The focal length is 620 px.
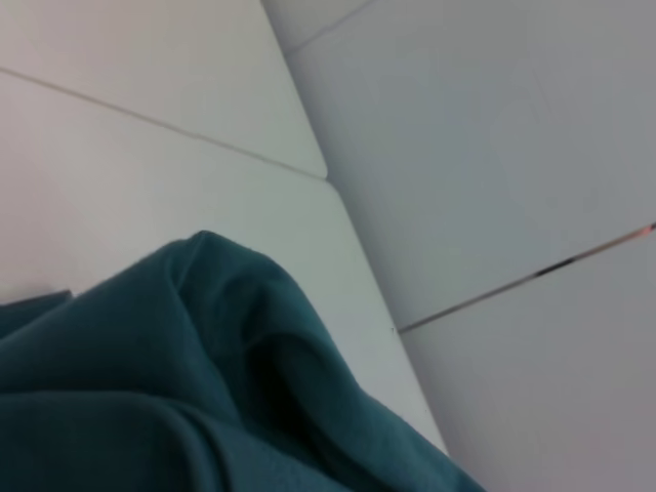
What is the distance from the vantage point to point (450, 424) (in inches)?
28.20

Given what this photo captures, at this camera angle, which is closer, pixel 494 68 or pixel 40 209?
pixel 40 209

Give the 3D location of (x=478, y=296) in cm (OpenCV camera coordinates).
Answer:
(17.5, 5.2, 70.1)

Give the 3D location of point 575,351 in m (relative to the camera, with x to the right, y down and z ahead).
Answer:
(0.265, 0.105, 0.657)

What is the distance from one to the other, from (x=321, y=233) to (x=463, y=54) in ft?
0.867

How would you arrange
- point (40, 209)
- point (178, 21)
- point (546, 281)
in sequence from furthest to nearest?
point (546, 281) → point (178, 21) → point (40, 209)

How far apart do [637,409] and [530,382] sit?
0.103 metres

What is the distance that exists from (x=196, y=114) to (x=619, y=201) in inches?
16.78

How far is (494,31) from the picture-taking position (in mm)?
689

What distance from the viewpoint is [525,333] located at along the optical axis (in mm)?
679

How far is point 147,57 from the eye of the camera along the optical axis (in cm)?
49.8

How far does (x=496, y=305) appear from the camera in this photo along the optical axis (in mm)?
692

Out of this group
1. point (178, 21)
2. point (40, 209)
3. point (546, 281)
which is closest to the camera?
point (40, 209)

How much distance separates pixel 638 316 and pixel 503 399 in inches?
6.42

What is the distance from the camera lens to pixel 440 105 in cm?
71.6

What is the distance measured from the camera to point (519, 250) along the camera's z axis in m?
0.680

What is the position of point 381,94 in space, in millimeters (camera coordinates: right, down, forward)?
(72, -186, 747)

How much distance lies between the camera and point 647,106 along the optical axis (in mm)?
625

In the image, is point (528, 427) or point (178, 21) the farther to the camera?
point (528, 427)

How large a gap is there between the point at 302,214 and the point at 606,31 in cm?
36.1

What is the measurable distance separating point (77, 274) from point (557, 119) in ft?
1.714

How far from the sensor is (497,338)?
69.2cm
